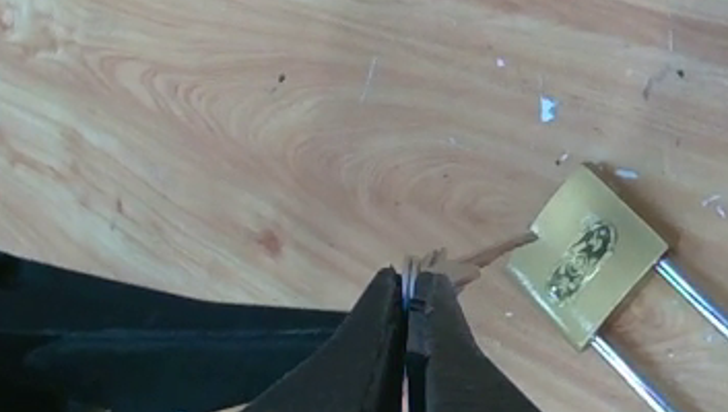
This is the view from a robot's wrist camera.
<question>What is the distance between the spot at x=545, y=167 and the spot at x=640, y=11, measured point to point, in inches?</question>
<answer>Just about 2.8 in.</answer>
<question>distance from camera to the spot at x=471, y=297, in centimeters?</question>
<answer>Roughly 37.6 cm from the viewpoint.</answer>
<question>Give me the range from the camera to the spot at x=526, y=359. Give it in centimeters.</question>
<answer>It's about 36.0 cm away.</answer>
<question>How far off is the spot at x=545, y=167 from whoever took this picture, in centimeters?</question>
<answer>About 34.6 cm.</answer>
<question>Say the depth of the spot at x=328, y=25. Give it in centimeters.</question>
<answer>It's roughly 41.7 cm from the lens.</answer>
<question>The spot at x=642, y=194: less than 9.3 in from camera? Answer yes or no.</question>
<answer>no</answer>
